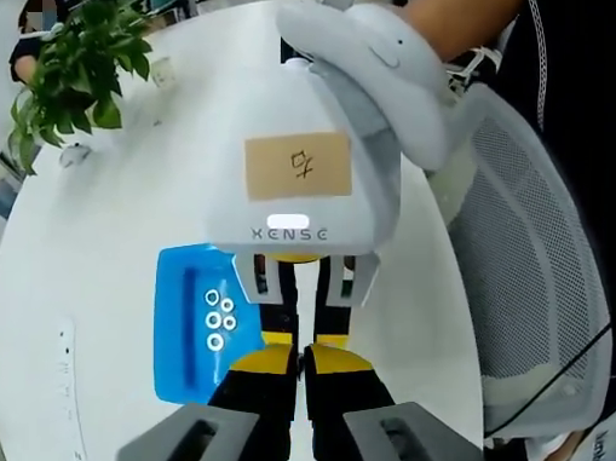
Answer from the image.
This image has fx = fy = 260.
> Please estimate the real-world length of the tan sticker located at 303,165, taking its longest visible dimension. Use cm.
roughly 2.5 cm
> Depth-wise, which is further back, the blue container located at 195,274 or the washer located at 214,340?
the blue container
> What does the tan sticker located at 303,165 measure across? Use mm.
roughly 15 mm
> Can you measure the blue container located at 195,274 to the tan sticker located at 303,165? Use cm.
roughly 28.0 cm
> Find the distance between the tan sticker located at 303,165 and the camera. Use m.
roughly 0.059 m
